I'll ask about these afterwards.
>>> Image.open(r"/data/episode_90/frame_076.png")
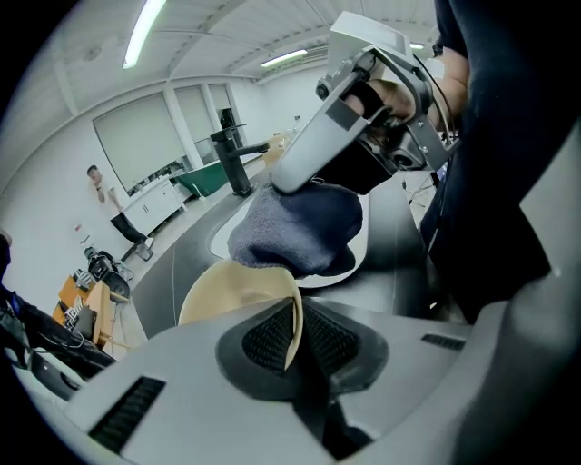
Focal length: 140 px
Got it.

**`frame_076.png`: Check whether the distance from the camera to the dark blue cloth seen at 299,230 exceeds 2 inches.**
Yes

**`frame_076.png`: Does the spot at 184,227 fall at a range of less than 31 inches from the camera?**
No

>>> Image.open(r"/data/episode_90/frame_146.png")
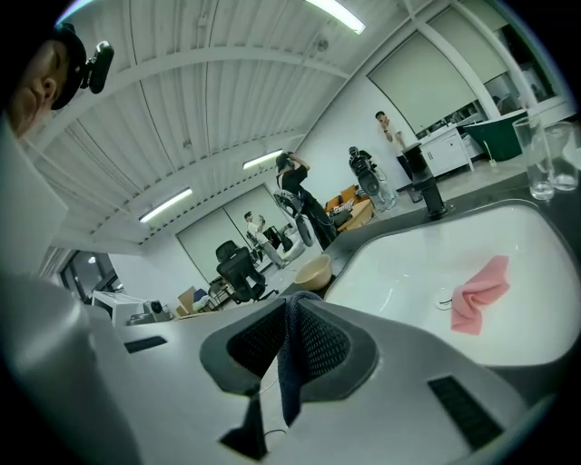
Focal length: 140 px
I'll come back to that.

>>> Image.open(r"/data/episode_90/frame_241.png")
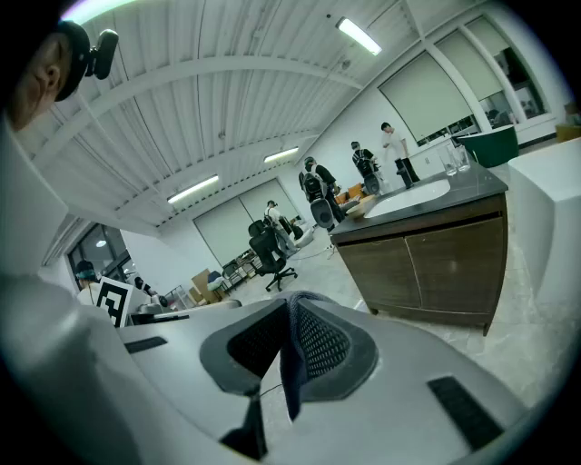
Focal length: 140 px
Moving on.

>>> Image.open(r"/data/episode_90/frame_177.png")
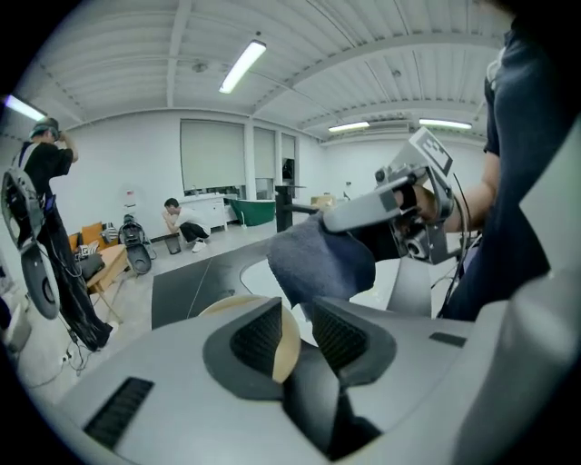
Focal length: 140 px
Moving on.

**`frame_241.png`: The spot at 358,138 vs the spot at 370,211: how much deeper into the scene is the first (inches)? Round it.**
94 inches

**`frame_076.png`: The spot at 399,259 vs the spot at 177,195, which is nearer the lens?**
The spot at 399,259

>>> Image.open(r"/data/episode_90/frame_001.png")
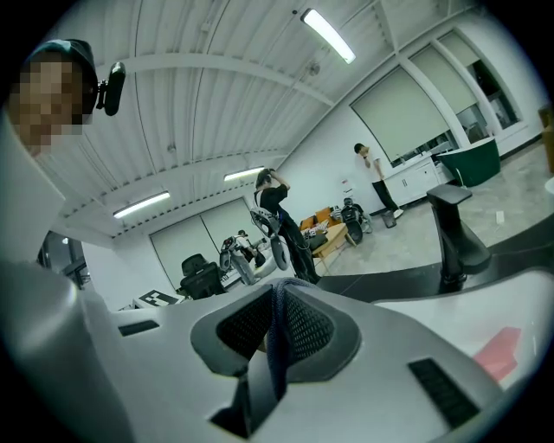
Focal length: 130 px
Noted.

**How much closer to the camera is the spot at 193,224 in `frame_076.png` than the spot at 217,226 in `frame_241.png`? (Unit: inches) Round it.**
155 inches

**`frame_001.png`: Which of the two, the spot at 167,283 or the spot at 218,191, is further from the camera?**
The spot at 218,191

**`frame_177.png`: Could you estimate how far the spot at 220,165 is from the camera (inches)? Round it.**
116 inches

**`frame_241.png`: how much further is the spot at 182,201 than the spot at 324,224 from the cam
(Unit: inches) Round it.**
44 inches

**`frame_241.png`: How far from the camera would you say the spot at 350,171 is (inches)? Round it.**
151 inches

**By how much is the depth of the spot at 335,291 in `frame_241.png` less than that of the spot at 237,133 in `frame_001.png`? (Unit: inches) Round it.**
30 inches

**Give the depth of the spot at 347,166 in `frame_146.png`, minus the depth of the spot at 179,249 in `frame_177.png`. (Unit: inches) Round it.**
56 inches

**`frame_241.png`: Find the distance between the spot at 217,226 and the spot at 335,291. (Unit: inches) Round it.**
165 inches

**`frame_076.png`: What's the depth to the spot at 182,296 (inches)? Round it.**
7 inches

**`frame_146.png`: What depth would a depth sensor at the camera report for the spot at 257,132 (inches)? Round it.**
102 inches

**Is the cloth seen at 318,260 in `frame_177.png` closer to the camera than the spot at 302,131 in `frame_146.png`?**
Yes

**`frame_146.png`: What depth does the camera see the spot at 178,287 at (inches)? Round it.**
128 inches

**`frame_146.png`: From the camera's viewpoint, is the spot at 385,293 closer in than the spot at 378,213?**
Yes

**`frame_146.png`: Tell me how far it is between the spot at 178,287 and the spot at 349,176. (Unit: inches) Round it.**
231 inches

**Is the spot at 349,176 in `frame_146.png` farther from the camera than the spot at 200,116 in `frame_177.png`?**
Yes

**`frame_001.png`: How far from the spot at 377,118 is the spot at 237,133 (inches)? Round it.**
118 inches

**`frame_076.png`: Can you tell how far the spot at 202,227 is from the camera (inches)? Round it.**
12 inches

